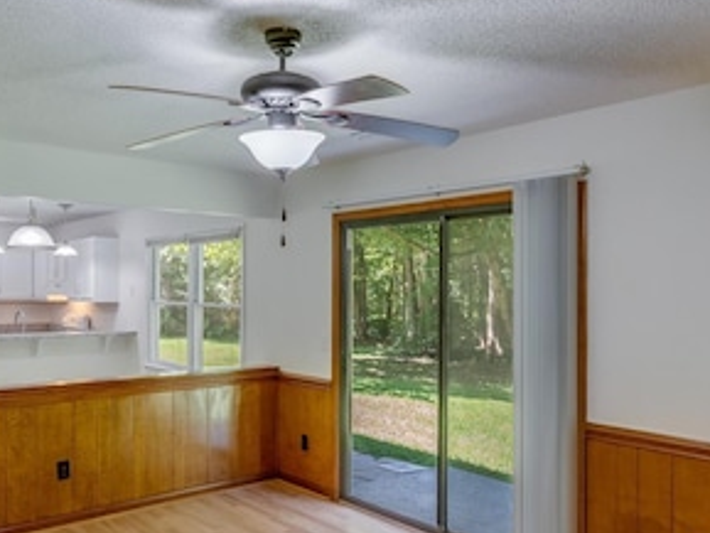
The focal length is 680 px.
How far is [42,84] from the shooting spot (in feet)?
10.0

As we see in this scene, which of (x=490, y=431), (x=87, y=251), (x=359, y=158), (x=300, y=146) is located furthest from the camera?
(x=87, y=251)

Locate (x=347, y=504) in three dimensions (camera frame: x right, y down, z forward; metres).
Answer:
(-0.06, 1.69, 4.68)

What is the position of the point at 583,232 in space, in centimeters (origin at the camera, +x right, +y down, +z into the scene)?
(115, -16, 355)

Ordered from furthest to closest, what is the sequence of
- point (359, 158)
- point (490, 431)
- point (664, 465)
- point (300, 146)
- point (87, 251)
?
point (87, 251), point (359, 158), point (490, 431), point (664, 465), point (300, 146)

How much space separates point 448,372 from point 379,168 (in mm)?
1434

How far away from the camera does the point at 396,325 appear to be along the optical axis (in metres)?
4.57

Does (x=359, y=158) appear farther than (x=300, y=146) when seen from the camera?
Yes

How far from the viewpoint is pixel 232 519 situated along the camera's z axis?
432cm

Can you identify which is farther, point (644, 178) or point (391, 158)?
point (391, 158)

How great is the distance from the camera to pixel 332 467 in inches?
189

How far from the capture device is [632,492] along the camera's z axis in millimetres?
3269

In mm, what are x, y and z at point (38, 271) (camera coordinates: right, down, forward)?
(-3809, 85, 8044)

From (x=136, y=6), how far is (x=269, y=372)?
3.47m

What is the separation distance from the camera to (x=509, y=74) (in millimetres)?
3041

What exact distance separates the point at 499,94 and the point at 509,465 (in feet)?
6.75

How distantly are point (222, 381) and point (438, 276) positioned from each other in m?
1.87

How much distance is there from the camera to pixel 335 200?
195 inches

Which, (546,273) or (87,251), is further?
(87,251)

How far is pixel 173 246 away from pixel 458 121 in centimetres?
385

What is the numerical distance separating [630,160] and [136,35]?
2319 mm

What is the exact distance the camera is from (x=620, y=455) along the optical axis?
3330 mm

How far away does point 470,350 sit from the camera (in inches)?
163
